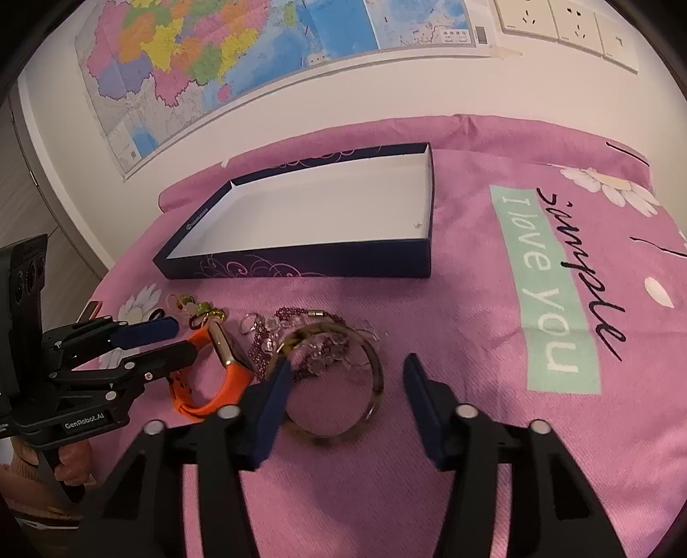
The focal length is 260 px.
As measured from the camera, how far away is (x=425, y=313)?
0.484 ft

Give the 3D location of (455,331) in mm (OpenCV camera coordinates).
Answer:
(60, 18, 134)

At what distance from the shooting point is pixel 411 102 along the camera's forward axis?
0.29 meters

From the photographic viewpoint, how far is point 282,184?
33.5 cm

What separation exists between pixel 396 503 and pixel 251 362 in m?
0.12

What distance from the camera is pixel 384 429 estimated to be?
0.368 feet

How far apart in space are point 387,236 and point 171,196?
0.60 m

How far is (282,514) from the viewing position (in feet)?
0.30

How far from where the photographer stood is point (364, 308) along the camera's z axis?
163mm

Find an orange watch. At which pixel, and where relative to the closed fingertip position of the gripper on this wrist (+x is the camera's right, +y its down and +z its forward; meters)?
(223, 344), offset (-0.074, -0.008, 0.015)

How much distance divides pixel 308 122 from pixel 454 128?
0.747ft

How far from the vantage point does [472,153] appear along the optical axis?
262 millimetres

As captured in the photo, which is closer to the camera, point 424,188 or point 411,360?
point 411,360

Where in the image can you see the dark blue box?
(301,266)

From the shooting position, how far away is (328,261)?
176 millimetres

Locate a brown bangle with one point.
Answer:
[374,365]

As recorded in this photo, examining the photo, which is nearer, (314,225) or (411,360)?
(411,360)

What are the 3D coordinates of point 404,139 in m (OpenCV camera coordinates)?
(0.085, -0.226, 0.321)

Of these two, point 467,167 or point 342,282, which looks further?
point 467,167

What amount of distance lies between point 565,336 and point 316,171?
0.32 m
